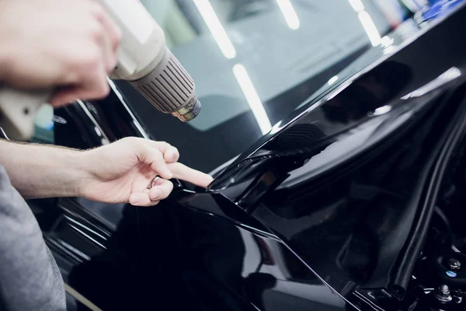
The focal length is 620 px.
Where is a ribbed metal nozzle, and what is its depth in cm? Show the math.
Position in the image: (170, 89)
Endpoints: (153, 69), (195, 117)
Size in pixels = sqrt((195 - 153)**2 + (117 - 69)**2) = 64 px
Actual size ~ 9.0 cm
Depth = focal length * actual size / size in pixels = 620 * 9.0 / 64 = 87.2 cm
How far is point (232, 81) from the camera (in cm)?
111.7
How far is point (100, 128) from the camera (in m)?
1.060
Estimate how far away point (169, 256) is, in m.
0.923
